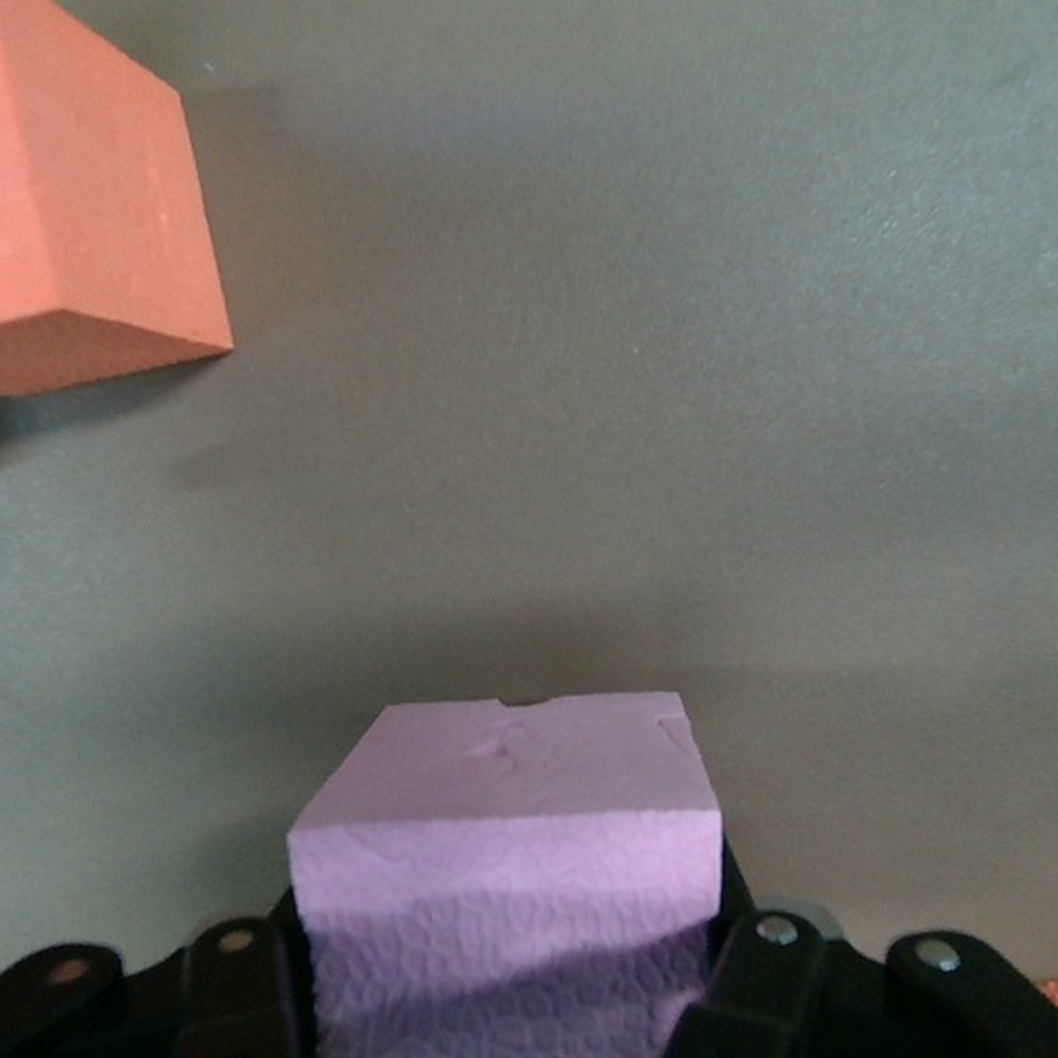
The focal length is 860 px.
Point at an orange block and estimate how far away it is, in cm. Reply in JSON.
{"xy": [42, 243], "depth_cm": 14.3}
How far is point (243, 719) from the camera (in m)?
0.216
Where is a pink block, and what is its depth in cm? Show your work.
Position in the image: (508, 869)
Edge pixels: (294, 876), (719, 876)
Apparent size = 719 - 294 = 425 px
True size ≈ 5.9 cm
Distance = focal length * true size / apparent size = 860 * 5.9 / 425 = 11.9 cm
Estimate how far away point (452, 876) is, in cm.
11.5
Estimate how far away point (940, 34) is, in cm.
18.0
